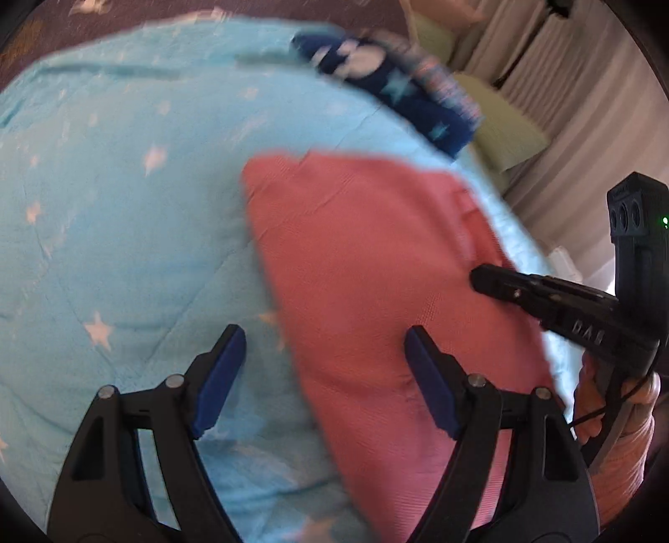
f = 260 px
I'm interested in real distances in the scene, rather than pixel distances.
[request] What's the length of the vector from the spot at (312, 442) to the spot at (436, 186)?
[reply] Straight line: 7.7 in.
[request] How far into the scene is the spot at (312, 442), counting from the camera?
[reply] 3.9 in.
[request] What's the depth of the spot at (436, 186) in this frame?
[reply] I'd say 7.3 in.
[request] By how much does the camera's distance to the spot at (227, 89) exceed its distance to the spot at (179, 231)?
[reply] It's 4.7 in farther away.
